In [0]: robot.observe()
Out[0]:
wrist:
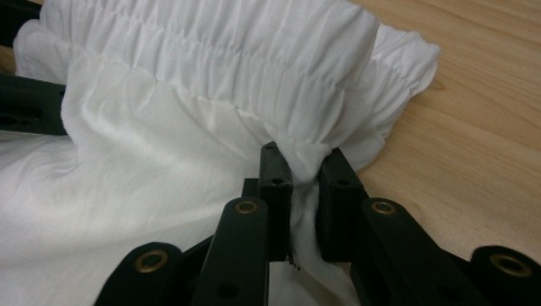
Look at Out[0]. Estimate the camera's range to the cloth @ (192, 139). 0.100 meters
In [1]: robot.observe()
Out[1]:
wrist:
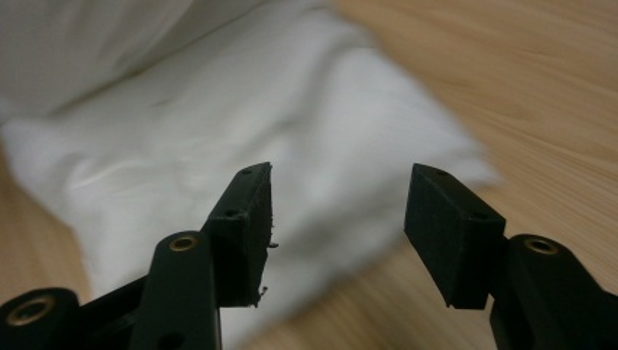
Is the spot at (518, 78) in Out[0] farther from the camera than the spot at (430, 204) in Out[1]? yes
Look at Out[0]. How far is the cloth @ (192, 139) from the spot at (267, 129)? 0.028 meters
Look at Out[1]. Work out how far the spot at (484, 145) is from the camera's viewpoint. 0.188 meters
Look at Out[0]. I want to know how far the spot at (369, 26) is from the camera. 0.081 meters
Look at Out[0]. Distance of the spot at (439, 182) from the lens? 0.109 meters
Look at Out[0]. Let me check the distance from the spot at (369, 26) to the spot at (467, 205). 0.077 meters
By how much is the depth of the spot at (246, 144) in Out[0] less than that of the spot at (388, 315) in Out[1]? 0.048 meters
